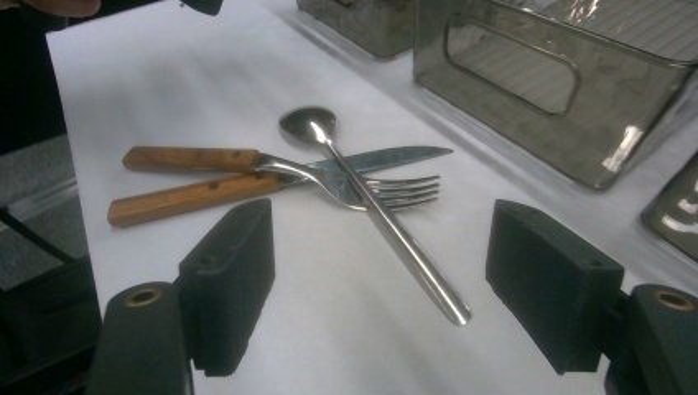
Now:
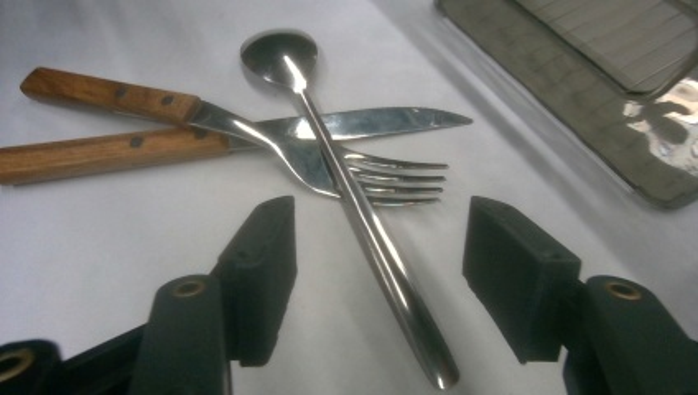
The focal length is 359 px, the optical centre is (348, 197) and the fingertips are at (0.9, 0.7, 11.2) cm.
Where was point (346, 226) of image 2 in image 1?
[373, 230]
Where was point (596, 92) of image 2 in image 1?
[535, 121]
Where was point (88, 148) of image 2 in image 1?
[178, 193]
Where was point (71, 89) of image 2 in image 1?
[162, 157]
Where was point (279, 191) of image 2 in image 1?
[320, 211]
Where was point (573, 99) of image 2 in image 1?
[521, 128]
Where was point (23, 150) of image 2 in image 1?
[132, 199]
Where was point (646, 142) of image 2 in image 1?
[578, 150]
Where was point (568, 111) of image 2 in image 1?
[519, 136]
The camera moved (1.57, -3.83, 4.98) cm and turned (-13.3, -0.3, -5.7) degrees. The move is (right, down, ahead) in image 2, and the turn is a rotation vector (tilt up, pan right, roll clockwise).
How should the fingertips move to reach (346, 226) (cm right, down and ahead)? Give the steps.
Same point in image 1: (373, 230)
Lens distortion: small
Without the rotation = (373, 230) rotated by (13.3, 0.3, 5.7) degrees = (376, 149)
Shift in y = 149 - 226 = -77 px
Pixels from centre = 149 - 197 = -48 px
Depth = (focal length * move down - pixels from centre * move ahead) / shift = (359 * (-3.83) - (-48) * 4.98) / (-77) = (-1374.97 - (-239.04)) / (-77) = -1135.93 / (-77) = 14.8 cm
Right of the camera = (x - centre x) * depth / focal length = (346 - 348) * 14.8 / 359 = -0.1 cm
Down from the camera = (y - centre y) * depth / focal length = (226 - 197) * 14.8 / 359 = 1.2 cm
From the fingertips = (right, down, depth) - fingertips = (-0.1, 1.2, 14.8) - (0.9, 0.7, 11.2) = (-1.0, 0.5, 3.6) cm
If I closed now, would that point be between the fingertips? no
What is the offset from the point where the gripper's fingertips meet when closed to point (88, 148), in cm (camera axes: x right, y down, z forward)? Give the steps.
Same point in image 1: (178, 193)
Lens distortion: small
Without the rotation = (178, 193) rotated by (13.3, 0.3, 5.7) degrees = (180, 90)
Shift in x = 180 - 88 = 92 px
Pixels from centre = 180 - 348 = -168 px
Depth = (focal length * move right - pixels from centre * move ahead) / shift = (359 * 1.57 - (-168) * 4.98) / 92 = (563.63 - (-836.64)) / 92 = 1400.27 / 92 = 15.2 cm
Right of the camera = (x - centre x) * depth / focal length = (88 - 348) * 15.2 / 359 = -11.0 cm
Down from the camera = (y - centre y) * depth / focal length = (148 - 197) * 15.2 / 359 = -2.1 cm
From the fingertips = (right, down, depth) - fingertips = (-11.0, -2.1, 15.2) - (0.9, 0.7, 11.2) = (-11.9, -2.8, 4.0) cm
If I closed now, would that point be between the fingertips? no
